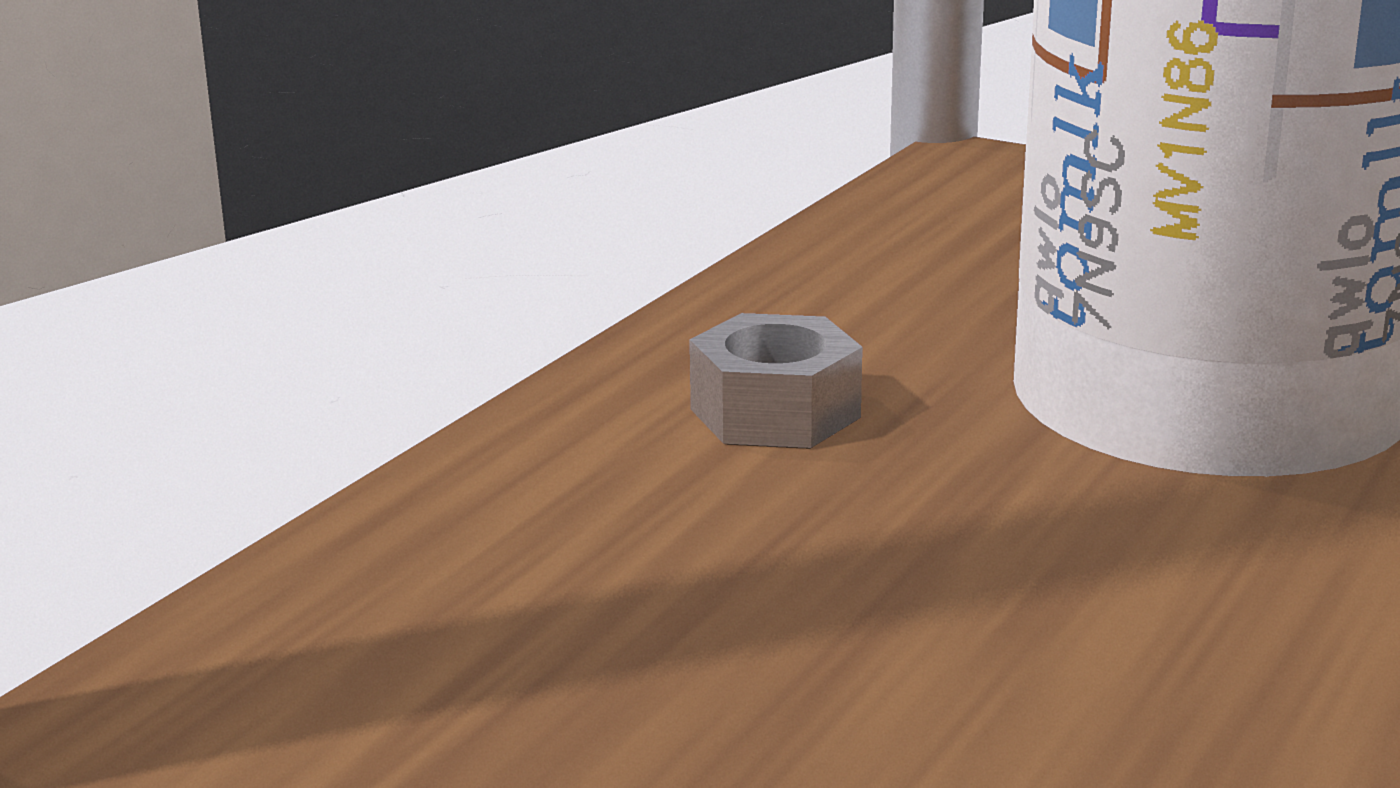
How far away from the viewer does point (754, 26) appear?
12.949 feet

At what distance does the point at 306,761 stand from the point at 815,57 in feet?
11.835

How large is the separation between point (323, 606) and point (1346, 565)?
0.370 feet

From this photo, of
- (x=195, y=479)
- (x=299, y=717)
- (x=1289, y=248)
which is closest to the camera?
(x=299, y=717)

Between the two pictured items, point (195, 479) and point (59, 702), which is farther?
point (195, 479)

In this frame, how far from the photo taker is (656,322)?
29.1 cm

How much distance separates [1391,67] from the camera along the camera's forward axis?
22.5 cm

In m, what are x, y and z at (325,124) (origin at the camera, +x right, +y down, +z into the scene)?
(-0.629, -0.453, 3.381)

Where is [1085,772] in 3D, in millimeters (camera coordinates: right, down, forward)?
(36, 35, 189)

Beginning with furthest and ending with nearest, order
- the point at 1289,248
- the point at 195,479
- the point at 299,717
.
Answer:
the point at 195,479
the point at 1289,248
the point at 299,717

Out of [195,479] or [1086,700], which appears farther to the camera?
[195,479]

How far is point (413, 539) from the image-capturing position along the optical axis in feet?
0.761

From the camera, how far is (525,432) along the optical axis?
25.8 centimetres

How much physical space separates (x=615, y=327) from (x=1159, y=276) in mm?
85

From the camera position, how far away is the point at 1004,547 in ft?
0.749

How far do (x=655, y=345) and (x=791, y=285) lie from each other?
30mm

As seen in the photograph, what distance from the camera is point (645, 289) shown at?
34.5cm

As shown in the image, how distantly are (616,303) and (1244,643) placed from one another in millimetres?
154

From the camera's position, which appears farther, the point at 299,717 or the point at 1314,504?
the point at 1314,504

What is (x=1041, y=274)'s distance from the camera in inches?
9.93

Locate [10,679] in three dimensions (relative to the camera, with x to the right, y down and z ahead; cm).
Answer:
(-8.0, 3.3, 23.5)

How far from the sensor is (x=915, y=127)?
1.204 feet

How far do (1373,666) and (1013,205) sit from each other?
144 mm
